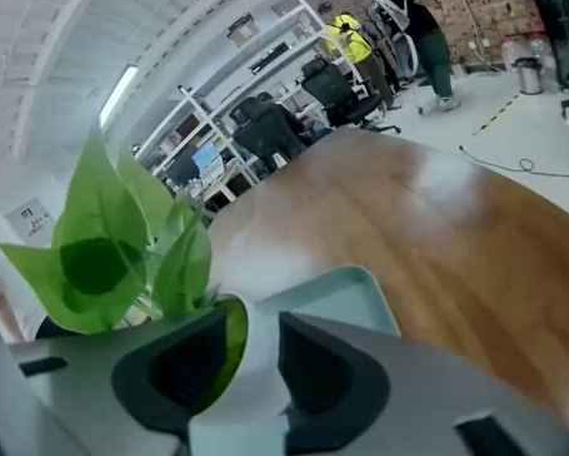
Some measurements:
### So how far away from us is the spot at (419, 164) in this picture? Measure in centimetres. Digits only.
25.3

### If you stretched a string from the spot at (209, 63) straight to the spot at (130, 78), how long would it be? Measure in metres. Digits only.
3.559

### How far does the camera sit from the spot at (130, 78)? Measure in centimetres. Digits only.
142.6

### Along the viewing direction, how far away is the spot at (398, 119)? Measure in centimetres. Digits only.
213.6

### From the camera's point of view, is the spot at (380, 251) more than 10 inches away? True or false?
False.

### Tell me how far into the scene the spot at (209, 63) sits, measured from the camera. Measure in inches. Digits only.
149.5

